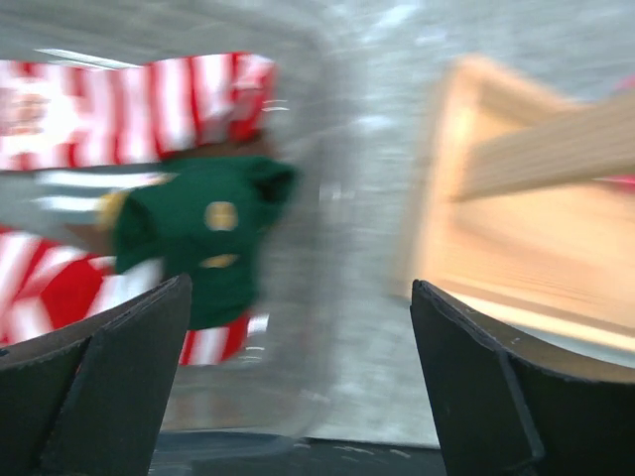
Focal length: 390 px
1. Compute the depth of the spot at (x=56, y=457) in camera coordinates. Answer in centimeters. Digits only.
7.5
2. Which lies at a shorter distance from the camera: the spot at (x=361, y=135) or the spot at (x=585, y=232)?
spot at (x=361, y=135)
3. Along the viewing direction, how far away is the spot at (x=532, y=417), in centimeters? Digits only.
6.6
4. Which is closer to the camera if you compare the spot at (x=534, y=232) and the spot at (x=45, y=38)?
spot at (x=45, y=38)
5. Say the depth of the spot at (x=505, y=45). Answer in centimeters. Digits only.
44.9
